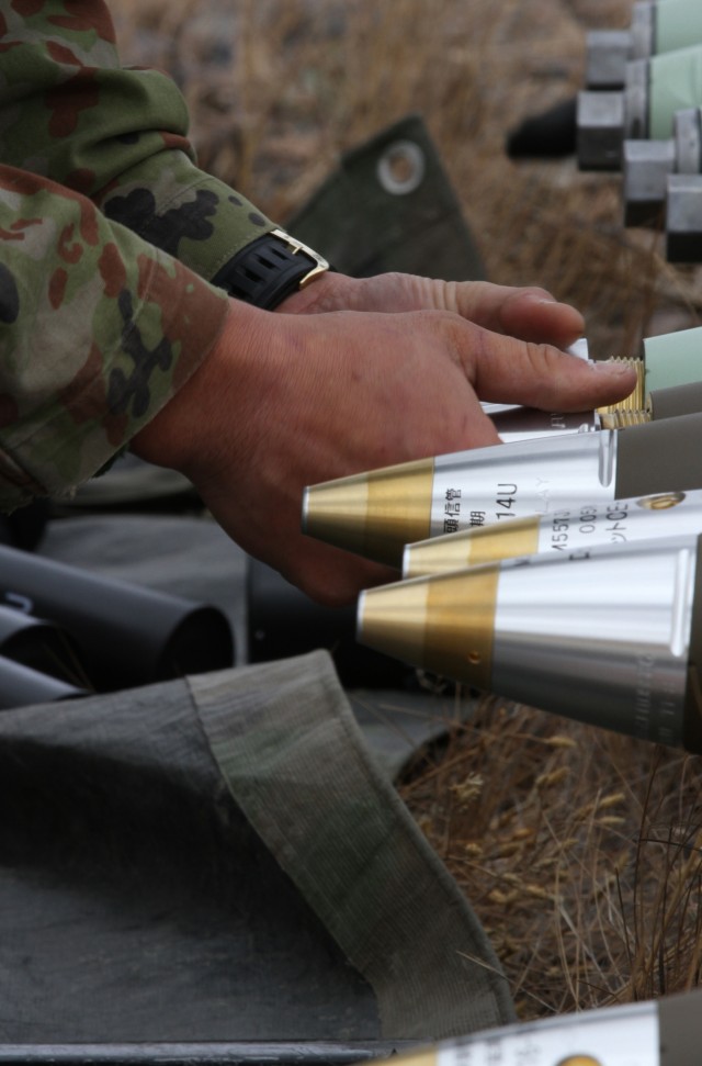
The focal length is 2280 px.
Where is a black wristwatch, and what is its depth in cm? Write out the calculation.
Position in the image: (270, 270)
Endpoints: (214, 284), (321, 256)
Size in the image = sqrt((321 - 214)^2 + (284 - 256)^2) = 111 px
Physical size: about 4.7 cm
Depth = focal length * physical size / size in the image = 2280 * 4.7 / 111 = 96.5 cm
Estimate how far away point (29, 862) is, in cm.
98.8
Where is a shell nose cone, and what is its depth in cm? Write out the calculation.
Position in the image: (436, 623)
Endpoints: (358, 616), (494, 628)
Size in the image = sqrt((494 - 358)^2 + (628 - 616)^2) = 137 px
Physical size: about 4.0 cm
Depth = focal length * physical size / size in the image = 2280 * 4.0 / 137 = 66.6 cm
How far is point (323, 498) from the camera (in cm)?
74.9
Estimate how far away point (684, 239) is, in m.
1.09
